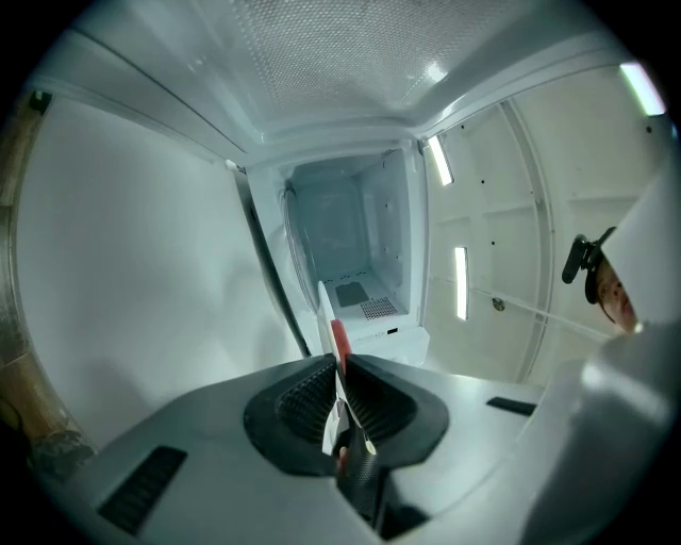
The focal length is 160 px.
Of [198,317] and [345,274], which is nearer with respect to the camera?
[198,317]

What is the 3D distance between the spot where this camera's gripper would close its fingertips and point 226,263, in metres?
0.138

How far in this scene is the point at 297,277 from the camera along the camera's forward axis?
0.732ft

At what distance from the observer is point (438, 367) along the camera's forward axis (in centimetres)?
254.9

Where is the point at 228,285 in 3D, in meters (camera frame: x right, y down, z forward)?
(-0.107, 0.012, 0.134)

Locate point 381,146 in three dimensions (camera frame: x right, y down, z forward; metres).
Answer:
(0.052, -0.162, 0.170)

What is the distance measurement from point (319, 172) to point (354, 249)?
0.230 m

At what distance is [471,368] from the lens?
2.193 meters

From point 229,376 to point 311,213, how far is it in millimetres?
402

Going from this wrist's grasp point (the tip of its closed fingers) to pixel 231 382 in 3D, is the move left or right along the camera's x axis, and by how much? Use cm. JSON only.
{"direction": "left", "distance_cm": 6.0}

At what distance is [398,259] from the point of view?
1.038 feet

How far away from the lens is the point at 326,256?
46.7cm

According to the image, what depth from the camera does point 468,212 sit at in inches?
97.39

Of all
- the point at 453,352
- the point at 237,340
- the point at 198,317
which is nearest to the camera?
the point at 198,317

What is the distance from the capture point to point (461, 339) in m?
2.844

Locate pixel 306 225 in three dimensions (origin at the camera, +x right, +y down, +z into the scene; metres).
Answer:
(-0.093, -0.133, 0.428)

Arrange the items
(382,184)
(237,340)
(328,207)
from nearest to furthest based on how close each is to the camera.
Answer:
(237,340) < (382,184) < (328,207)

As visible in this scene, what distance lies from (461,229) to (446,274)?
1152 mm

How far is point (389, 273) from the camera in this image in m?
0.374

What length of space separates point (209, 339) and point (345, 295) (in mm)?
321

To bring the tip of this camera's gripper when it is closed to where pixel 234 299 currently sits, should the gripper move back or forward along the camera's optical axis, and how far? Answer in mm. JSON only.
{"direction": "forward", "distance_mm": 30}

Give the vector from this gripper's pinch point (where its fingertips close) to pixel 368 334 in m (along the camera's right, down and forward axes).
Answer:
(0.046, 0.064, 0.182)

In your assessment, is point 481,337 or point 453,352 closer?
point 481,337

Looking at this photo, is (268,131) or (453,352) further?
(453,352)

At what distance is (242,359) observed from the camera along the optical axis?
0.124 metres

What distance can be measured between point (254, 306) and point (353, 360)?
140mm

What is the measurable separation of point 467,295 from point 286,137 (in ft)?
9.422
